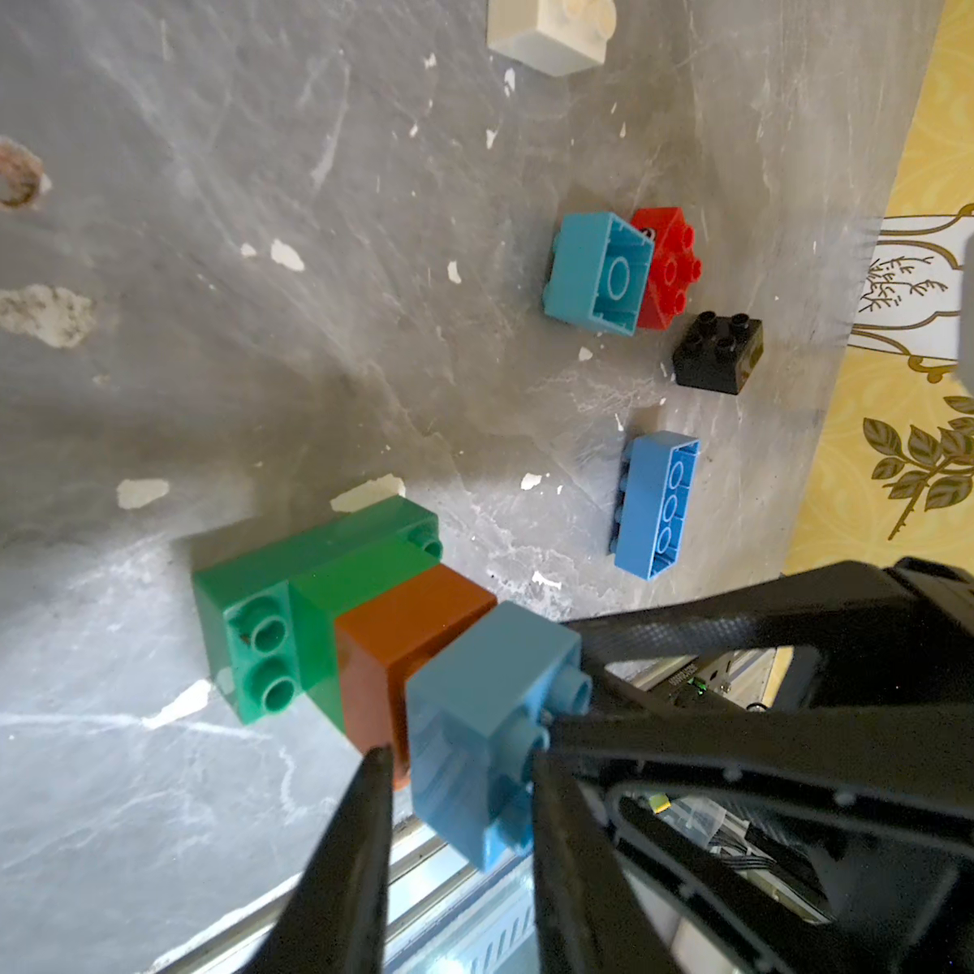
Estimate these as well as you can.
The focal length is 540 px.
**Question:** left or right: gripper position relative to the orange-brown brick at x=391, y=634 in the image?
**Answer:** right

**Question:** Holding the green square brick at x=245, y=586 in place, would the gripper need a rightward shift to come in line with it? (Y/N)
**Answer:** N.

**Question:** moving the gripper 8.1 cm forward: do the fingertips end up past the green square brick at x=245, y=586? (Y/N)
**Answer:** Y.

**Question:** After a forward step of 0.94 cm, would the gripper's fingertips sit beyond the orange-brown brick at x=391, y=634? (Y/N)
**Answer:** N.

